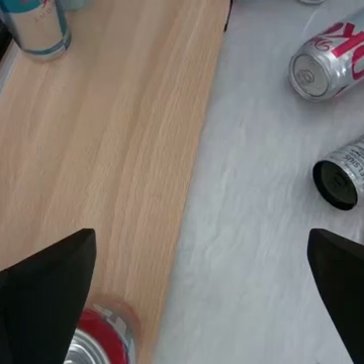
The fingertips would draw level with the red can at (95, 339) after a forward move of 15 millimeters.
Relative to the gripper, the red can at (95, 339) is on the left.
